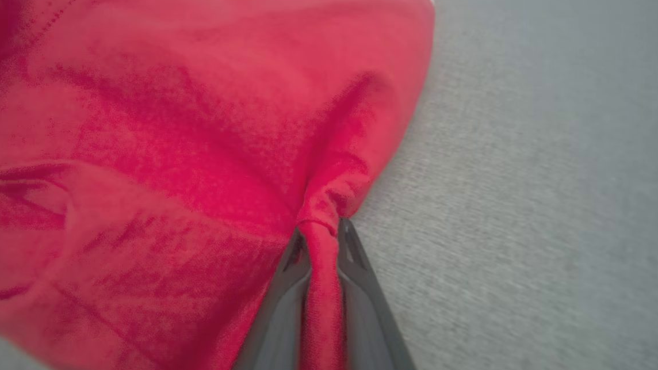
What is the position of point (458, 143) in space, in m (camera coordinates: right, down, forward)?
(0.053, -0.017, 0.118)

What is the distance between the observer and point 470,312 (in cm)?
8.5

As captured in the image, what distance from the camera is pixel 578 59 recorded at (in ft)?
0.48

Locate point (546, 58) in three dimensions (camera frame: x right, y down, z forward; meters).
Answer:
(0.110, -0.064, 0.147)

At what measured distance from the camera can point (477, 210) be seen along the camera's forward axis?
10.2cm

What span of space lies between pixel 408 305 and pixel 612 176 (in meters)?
0.09

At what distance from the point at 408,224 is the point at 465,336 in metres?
0.04

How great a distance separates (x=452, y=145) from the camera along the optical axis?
118mm

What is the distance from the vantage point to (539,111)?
0.413 feet

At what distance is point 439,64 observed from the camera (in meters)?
0.15

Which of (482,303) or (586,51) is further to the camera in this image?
(586,51)

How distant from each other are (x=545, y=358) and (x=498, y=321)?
0.01 metres

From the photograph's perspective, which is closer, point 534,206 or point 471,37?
point 534,206

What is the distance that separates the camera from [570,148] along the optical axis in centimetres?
11.4

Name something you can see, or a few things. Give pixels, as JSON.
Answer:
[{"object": "red cloth", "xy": [155, 145]}]

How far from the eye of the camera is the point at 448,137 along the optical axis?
12.0 cm

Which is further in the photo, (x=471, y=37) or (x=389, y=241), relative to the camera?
(x=471, y=37)

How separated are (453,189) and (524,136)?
0.04 meters
